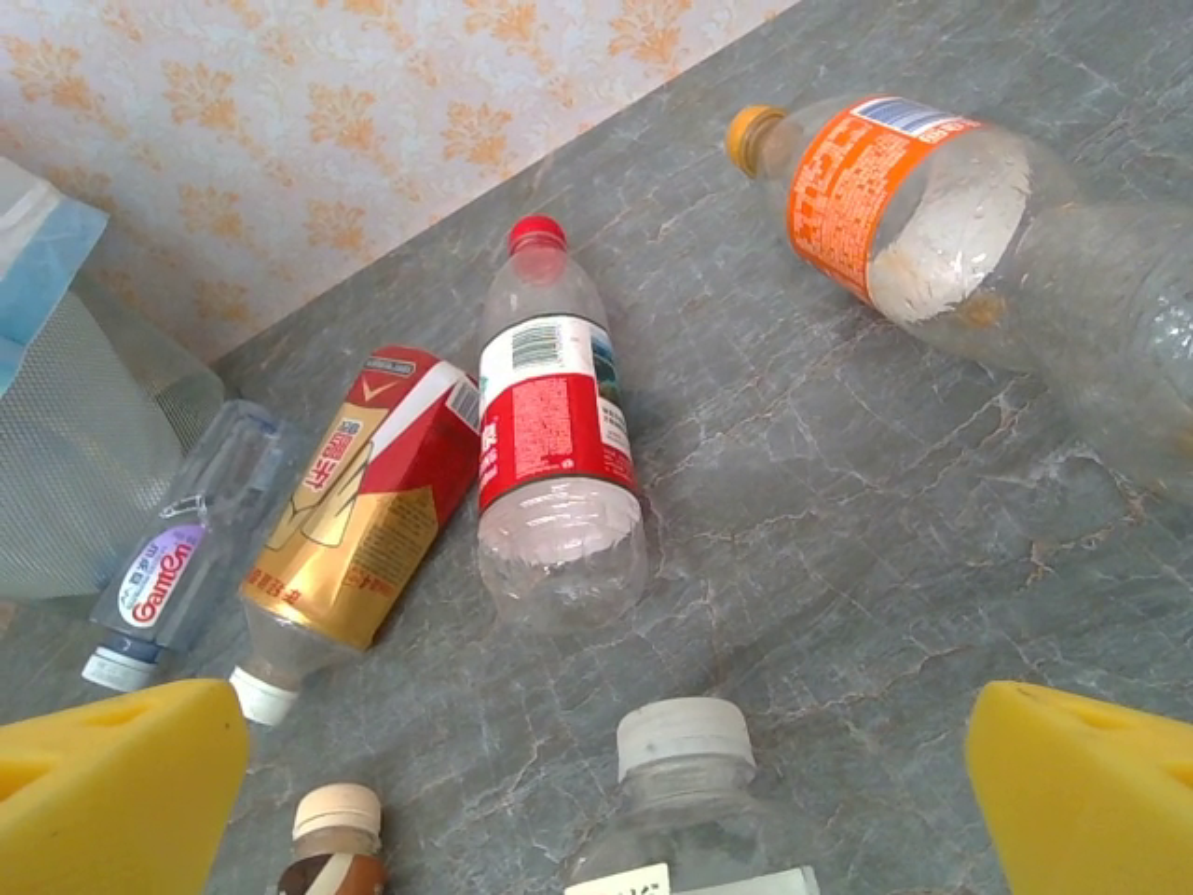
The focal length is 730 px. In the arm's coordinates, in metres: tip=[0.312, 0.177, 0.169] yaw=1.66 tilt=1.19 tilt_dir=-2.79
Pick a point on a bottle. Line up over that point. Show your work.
Bottle: pixel (562, 554)
Going straight down, the gripper lands at: (915, 865)
Gap right in the image ≈ -0.083 m
Gap up in the image ≈ 0.096 m
Image right, in the arm's axes = (cos(yaw), sin(yaw)) = (cos(1.66), sin(1.66)) = (-0.089, 0.996)
Image up, in the arm's axes = (-sin(yaw), cos(yaw)) = (-0.996, -0.089)
Move = gap right × image right + gap up × image up = -0.083 × (-0.089, 0.996) + 0.096 × (-0.996, -0.089) = (-0.088, -0.091) m
Goal = tip + move = (0.312, 0.177) + (-0.088, -0.091) = (0.224, 0.086) m
Length of the move = √((-0.088)² + (-0.091)²) = 0.127 m
Already lined up (within 0.02 m)? 0.127 ≥ 0.02, so no
